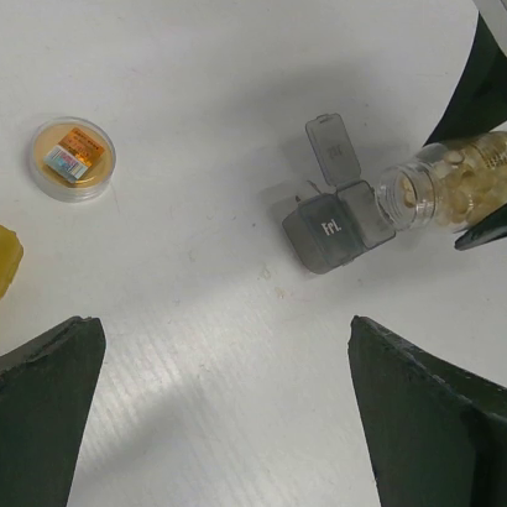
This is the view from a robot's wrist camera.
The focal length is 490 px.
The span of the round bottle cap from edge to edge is 1.6 inches.
